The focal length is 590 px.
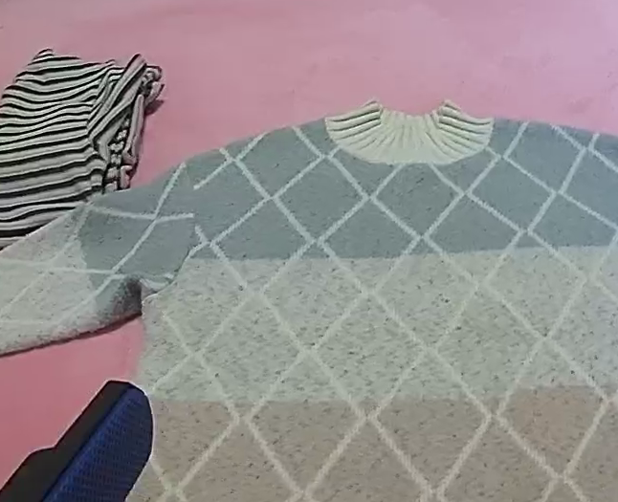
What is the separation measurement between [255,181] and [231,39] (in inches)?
13.75

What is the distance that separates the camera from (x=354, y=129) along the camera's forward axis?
60.1cm

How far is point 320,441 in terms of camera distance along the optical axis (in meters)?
0.390

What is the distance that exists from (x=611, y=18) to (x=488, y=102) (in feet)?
1.050

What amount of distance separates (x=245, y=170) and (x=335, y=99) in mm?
161

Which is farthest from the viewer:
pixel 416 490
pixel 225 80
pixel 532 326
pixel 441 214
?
pixel 225 80

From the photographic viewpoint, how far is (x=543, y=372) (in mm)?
396

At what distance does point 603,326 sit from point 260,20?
2.201 ft

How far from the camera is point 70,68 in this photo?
72.1cm

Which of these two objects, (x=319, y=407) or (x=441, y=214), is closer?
(x=319, y=407)

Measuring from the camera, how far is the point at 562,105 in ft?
2.002

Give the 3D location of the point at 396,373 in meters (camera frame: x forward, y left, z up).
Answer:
(0.419, -0.062, -0.089)

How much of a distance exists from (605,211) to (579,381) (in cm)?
18.4

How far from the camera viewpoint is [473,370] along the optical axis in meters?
0.409

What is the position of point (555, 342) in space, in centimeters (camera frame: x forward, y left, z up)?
(41.1, -18.2, -7.1)

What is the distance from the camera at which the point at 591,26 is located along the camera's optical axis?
730mm

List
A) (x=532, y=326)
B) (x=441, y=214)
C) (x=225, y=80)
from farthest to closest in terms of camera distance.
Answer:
(x=225, y=80) > (x=441, y=214) > (x=532, y=326)

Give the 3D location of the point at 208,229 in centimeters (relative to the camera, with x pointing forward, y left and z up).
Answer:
(53.2, 9.2, 1.8)

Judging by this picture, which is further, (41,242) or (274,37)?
(274,37)

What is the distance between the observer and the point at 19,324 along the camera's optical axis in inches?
18.99

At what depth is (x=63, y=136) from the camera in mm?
617

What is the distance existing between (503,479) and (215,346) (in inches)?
9.20

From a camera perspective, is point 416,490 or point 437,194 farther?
point 437,194
